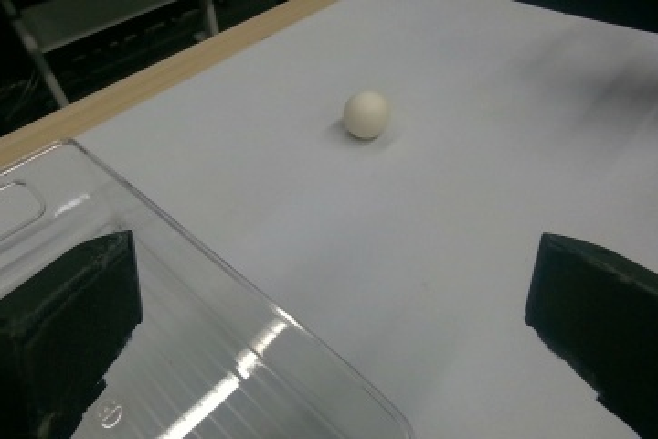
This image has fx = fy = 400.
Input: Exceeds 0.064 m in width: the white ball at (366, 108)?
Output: No
